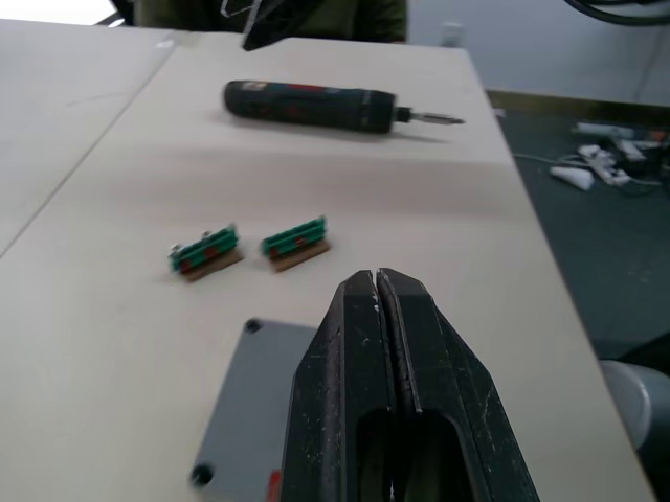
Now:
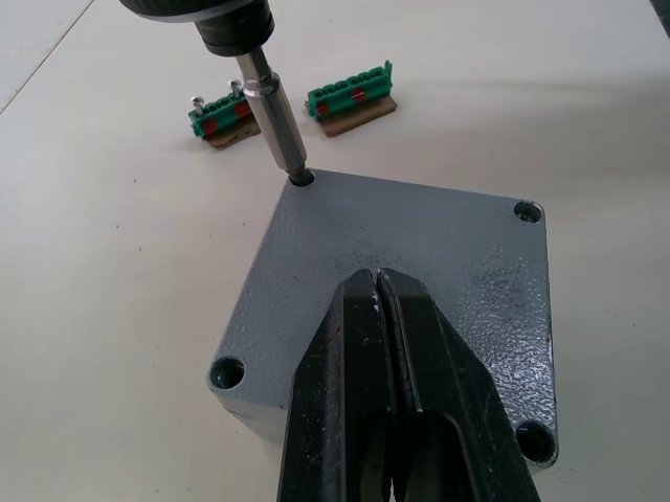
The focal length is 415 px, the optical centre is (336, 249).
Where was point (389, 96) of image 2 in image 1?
[324, 239]
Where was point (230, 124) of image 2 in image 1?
[202, 263]
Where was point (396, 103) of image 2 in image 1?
[329, 243]
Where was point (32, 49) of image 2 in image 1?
[37, 193]
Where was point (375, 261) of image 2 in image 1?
hidden
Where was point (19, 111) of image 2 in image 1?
[24, 247]
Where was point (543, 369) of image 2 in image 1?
hidden
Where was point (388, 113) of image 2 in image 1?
[323, 252]
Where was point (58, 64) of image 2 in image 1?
[58, 206]
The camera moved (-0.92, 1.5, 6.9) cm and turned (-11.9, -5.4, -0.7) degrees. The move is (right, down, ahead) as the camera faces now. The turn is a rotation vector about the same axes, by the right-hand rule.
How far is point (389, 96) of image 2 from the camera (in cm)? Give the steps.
Same point in image 1: (324, 239)
Lens distortion: small
With the camera's turn undone = (324, 239) rotated by (11.9, 5.4, 0.7) degrees = (364, 151)
Shift in y = 151 − 96 = 55 px
Pixels from centre = 151 − 249 = -98 px
Depth = (focal length × move down − pixels from centre × move ahead) ÷ shift = (415 × 1.5 − (-98) × 6.9) ÷ 55 = (622.5 − (-676.2)) ÷ 55 = 1298.7 ÷ 55 = 23.6 cm
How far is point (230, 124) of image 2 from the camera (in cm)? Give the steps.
Same point in image 1: (202, 263)
Lens distortion: small
With the camera's turn undone = (202, 263) rotated by (11.9, 5.4, 0.7) degrees = (243, 175)
Shift in y = 175 − 124 = 51 px
Pixels from centre = 175 − 249 = -74 px
Depth = (focal length × move down − pixels from centre × move ahead) ÷ shift = (415 × 1.5 − (-74) × 6.9) ÷ 51 = (622.5 − (-510.6)) ÷ 51 = 1133.1 ÷ 51 = 22.2 cm
